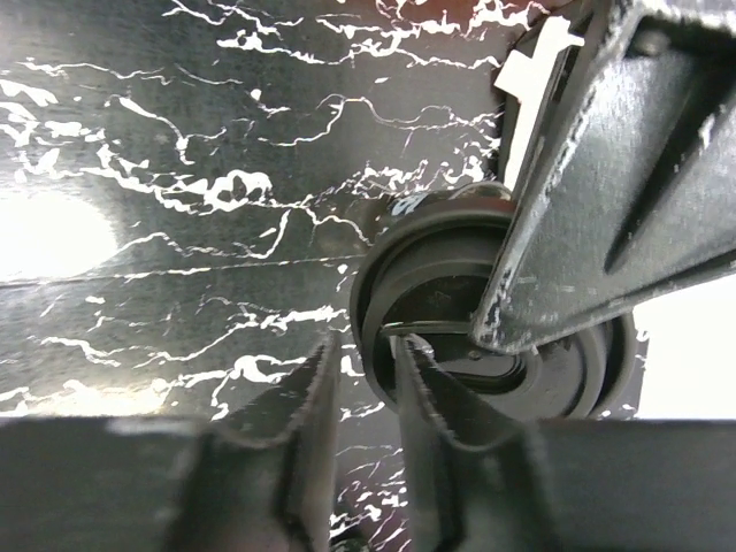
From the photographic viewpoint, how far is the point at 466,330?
0.468 feet

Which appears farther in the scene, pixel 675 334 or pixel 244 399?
pixel 675 334

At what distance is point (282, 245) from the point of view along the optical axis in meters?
0.323

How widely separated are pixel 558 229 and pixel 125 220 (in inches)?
10.17

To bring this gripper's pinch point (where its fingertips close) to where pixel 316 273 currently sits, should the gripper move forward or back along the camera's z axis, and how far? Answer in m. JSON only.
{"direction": "forward", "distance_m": 0.191}

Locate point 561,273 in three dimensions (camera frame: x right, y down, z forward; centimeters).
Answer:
(4.4, -0.2, 10.5)

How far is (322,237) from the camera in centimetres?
33.6

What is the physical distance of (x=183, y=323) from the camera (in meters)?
0.300

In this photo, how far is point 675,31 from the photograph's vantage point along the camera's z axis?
74 millimetres

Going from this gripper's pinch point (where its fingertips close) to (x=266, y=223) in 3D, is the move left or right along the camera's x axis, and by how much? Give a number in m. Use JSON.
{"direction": "left", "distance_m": 0.072}

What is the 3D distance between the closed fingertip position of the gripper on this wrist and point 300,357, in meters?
0.209

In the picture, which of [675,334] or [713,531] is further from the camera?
[675,334]

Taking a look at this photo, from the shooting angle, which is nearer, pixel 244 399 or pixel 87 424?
pixel 87 424

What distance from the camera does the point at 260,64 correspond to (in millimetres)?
290

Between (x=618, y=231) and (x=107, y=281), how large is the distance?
27.9 centimetres

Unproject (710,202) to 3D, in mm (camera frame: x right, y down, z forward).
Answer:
(68, -16, 90)

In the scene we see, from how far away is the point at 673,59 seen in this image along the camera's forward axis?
3.14 inches

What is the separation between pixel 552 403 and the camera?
0.150 meters

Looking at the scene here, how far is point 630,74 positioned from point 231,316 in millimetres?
283

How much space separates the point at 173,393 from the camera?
1.005ft

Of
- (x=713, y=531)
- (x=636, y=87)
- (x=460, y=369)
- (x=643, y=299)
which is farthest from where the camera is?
(x=460, y=369)

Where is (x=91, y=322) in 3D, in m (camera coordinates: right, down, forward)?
(-0.173, 0.026, 0.274)

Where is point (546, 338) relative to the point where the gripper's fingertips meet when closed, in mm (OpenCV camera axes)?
(46, -5, -35)

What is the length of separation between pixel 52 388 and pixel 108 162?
0.141 m

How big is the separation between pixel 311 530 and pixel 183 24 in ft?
0.948

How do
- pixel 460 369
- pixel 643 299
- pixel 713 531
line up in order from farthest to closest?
pixel 460 369
pixel 643 299
pixel 713 531

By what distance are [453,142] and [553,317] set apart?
29.3cm
